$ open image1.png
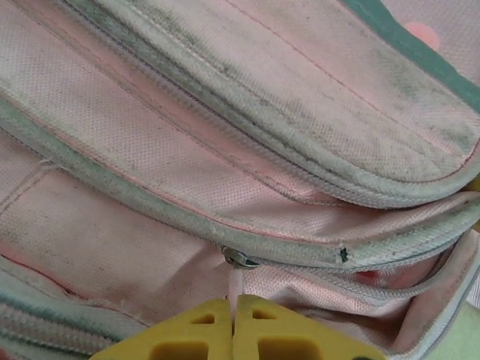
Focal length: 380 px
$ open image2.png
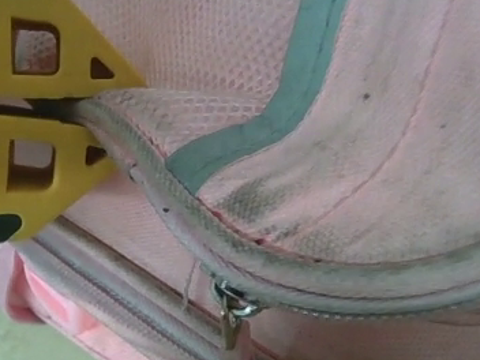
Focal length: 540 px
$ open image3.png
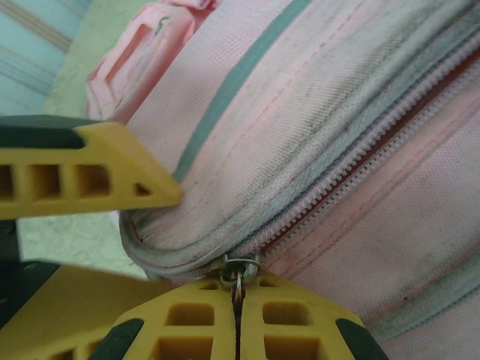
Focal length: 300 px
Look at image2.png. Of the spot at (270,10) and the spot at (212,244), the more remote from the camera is the spot at (270,10).
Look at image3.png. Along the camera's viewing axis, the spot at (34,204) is 8.1 cm out.
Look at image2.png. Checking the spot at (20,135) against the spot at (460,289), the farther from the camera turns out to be the spot at (20,135).
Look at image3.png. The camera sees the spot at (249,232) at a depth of 8.4 cm.
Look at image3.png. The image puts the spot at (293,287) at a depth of 7.8 cm.
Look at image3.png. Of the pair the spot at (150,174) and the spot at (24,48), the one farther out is the spot at (24,48).
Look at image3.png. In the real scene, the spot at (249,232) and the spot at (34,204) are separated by 6.1 cm, point to point.
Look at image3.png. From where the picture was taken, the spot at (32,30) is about 58.7 cm away.
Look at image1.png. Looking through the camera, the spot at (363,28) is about 10.8 cm away.
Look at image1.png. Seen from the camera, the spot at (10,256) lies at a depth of 9.7 cm.
